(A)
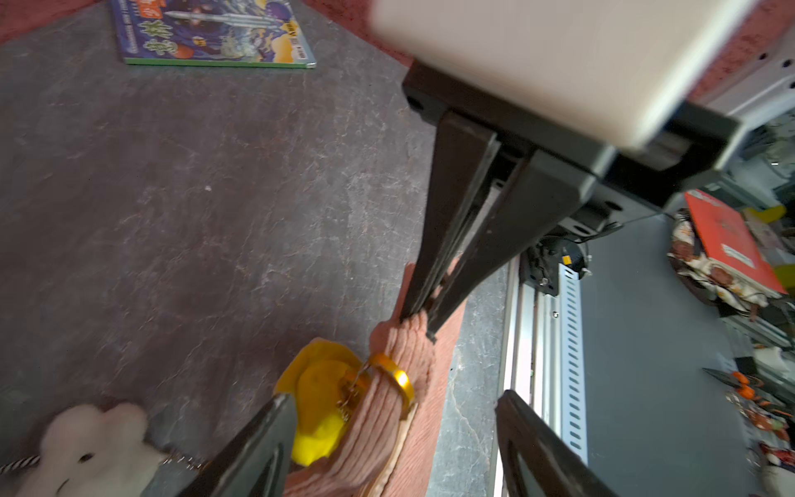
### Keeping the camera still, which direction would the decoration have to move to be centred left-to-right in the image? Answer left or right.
right

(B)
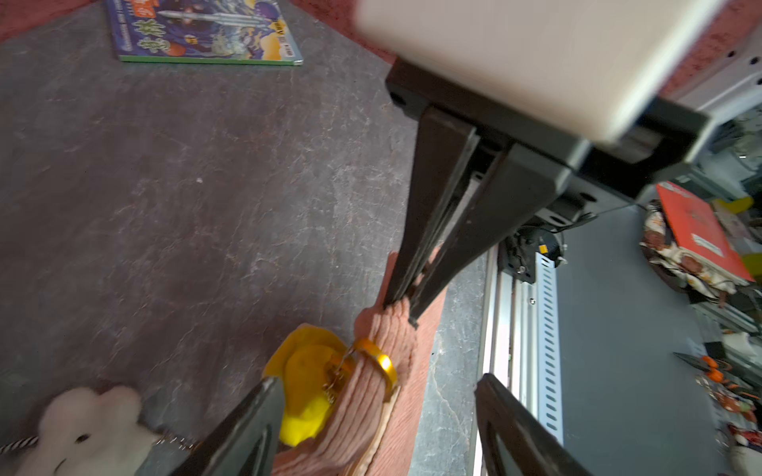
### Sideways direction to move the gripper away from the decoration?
right

